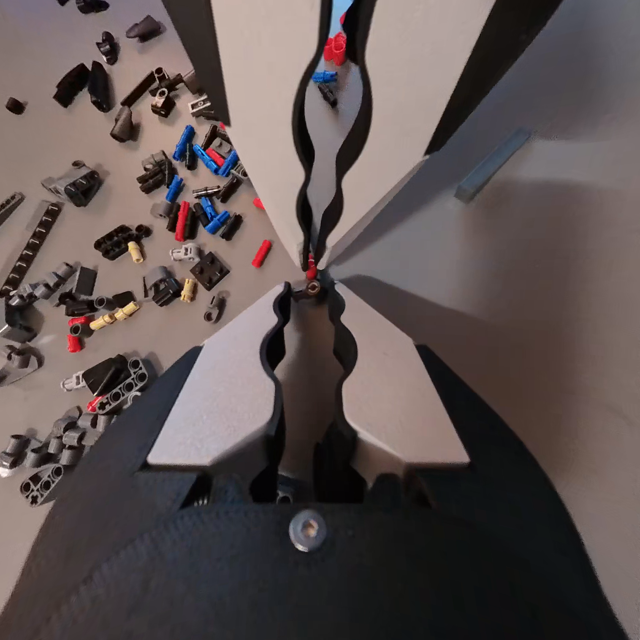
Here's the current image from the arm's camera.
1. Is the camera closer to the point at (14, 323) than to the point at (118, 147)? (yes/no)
Yes
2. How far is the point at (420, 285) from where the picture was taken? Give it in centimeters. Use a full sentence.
The distance between the camera and the point at (420, 285) comes out to 14.9 centimeters.
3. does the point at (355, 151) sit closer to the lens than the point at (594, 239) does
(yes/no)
Yes
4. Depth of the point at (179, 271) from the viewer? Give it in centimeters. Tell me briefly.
The point at (179, 271) sits 16.9 centimeters from the camera.
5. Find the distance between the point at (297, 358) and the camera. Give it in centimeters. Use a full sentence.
The image puts the point at (297, 358) at a depth of 14.9 centimeters.
